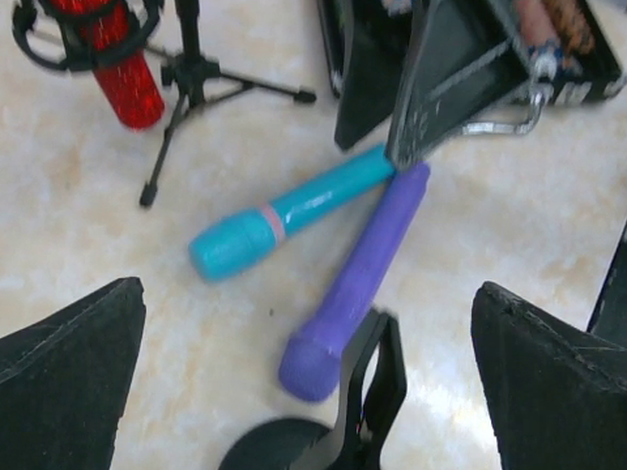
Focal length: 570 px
Out of the spot at pixel [613, 84] and the spot at pixel [305, 189], which is closer in? Tell me briefly.
Answer: I'd say the spot at pixel [305, 189].
the depth at the spot at pixel [623, 259]? In millimeters, please. Tell me briefly.
Answer: Roughly 508 millimeters.
Please tell me the depth of the spot at pixel [605, 377] as seen from the camera. In millimeters, please. Tell me briefly.
Answer: Roughly 86 millimeters from the viewpoint.
how far away is the spot at pixel [410, 120] from the camera in this shot
In millimeters, please. Tell me briefly.
Answer: 276 millimeters.
Of the two, the spot at pixel [553, 362] and the spot at pixel [537, 16], which one is farther back? Tell me briefly.
Answer: The spot at pixel [537, 16] is further.
